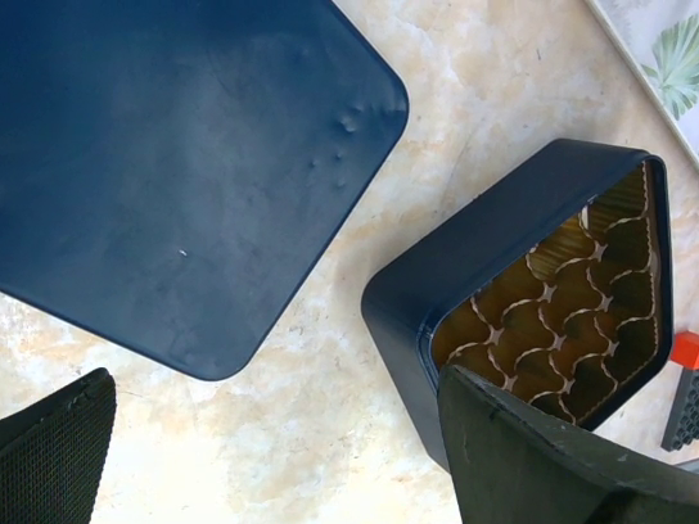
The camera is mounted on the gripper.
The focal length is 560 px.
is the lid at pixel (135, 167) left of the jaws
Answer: Yes.
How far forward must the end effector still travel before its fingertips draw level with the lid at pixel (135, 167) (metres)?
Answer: 0.119 metres.
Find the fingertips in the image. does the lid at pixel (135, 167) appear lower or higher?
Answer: Higher.
